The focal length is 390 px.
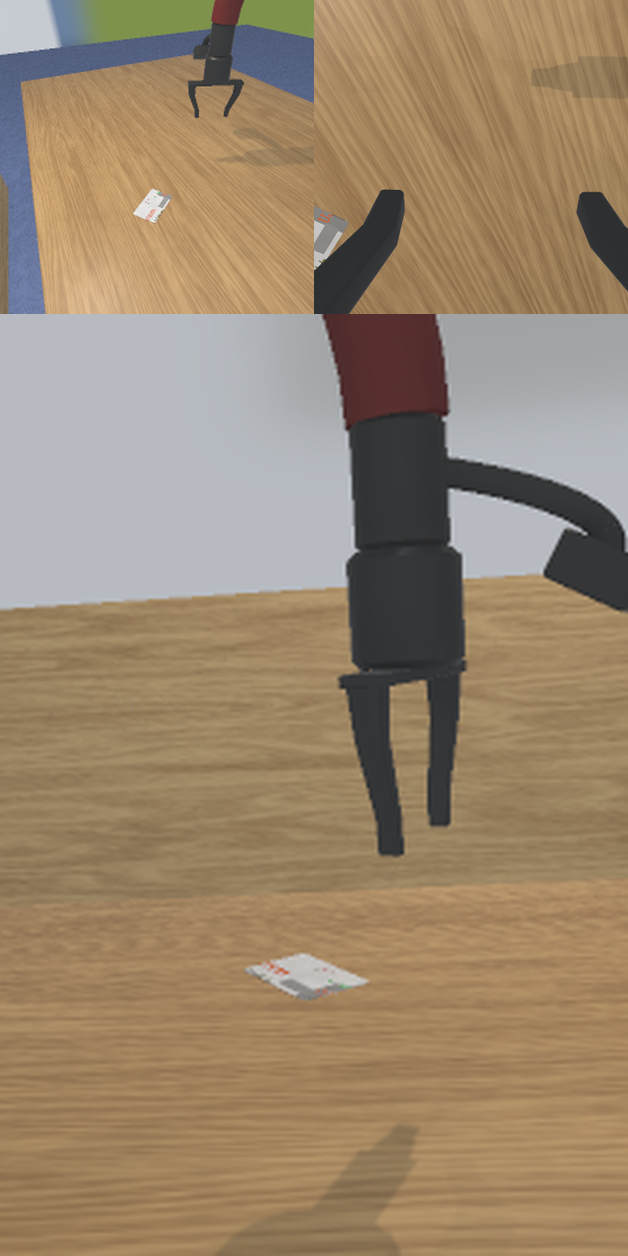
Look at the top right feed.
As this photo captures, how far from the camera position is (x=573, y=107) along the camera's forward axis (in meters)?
0.27

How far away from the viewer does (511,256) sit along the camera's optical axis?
335mm

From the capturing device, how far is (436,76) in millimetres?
254

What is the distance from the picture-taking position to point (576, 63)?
250 millimetres

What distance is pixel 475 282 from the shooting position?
35.1 cm

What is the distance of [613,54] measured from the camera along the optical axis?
24.6 cm

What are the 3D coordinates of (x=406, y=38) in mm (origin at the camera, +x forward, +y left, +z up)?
(242, 40, 75)

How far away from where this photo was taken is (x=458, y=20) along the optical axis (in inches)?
9.30

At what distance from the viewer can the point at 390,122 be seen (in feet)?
0.89

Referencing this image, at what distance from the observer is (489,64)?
0.25 m
